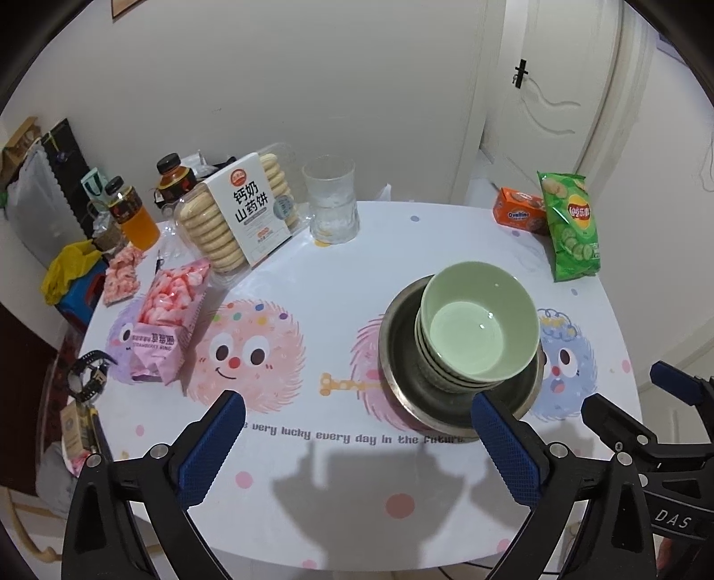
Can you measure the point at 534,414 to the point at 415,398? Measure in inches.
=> 6.4 in.
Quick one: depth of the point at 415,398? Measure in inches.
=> 9.9 in.
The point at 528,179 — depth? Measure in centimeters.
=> 130.8 cm.
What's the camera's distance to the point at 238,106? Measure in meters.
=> 0.686 m.
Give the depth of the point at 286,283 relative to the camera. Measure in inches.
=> 14.4 in.
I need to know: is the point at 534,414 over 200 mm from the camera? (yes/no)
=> Yes.
